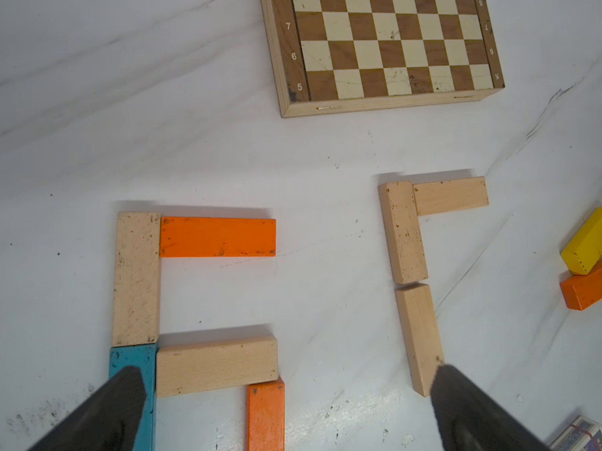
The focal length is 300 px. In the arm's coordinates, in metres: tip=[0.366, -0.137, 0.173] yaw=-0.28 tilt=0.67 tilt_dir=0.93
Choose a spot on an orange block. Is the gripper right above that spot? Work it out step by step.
Orange block: at (192, 237)
Where the gripper would land: (237, 309)
Gap right in the image ≈ -0.036 m
Gap up in the image ≈ 0.053 m
Image right, in the arm's axes = (cos(yaw), sin(yaw)) = (cos(-0.28), sin(-0.28)) = (0.961, -0.276)
Image up, in the arm's axes = (-sin(yaw), cos(yaw)) = (0.276, 0.961)
Move = gap right * image right + gap up * image up = -0.036 * (0.961, -0.276) + 0.053 * (0.276, 0.961) = (-0.020, 0.061) m
Target = tip + move = (0.366, -0.137) + (-0.020, 0.061) = (0.346, -0.076) m
Length of the move = sqrt((-0.020)^2 + 0.061^2) = 0.064 m
Lined up (within 0.02 m)? 0.064 >= 0.02, so no
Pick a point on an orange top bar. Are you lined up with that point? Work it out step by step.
Orange top bar: at (264, 404)
Where the gripper would land: (237, 309)
Gap right in the image ≈ 0.021 m
Gap up in the image ≈ -0.067 m
Image right, in the arm's axes = (cos(yaw), sin(yaw)) = (cos(-0.28), sin(-0.28)) = (0.961, -0.276)
Image up, in the arm's axes = (-sin(yaw), cos(yaw)) = (0.276, 0.961)
Move = gap right * image right + gap up * image up = 0.021 * (0.961, -0.276) + (-0.067) * (0.276, 0.961) = (0.002, -0.070) m
Target = tip + move = (0.366, -0.137) + (0.002, -0.070) = (0.368, -0.207) m
Length of the move = sqrt(0.002^2 + (-0.070)^2) = 0.070 m
Lined up (within 0.02 m)? 0.070 >= 0.02, so no
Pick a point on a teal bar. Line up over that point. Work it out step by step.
Teal bar: at (132, 356)
Where the gripper would land: (237, 309)
Gap right in the image ≈ -0.073 m
Gap up in the image ≈ -0.025 m
Image right, in the arm's axes = (cos(yaw), sin(yaw)) = (cos(-0.28), sin(-0.28)) = (0.961, -0.276)
Image up, in the arm's axes = (-sin(yaw), cos(yaw)) = (0.276, 0.961)
Move = gap right * image right + gap up * image up = -0.073 * (0.961, -0.276) + (-0.025) * (0.276, 0.961) = (-0.077, -0.004) m
Target = tip + move = (0.366, -0.137) + (-0.077, -0.004) = (0.289, -0.141) m
Length of the move = sqrt((-0.077)^2 + (-0.004)^2) = 0.077 m
Lined up to begin with (within 0.02 m)? 0.077 >= 0.02, so no
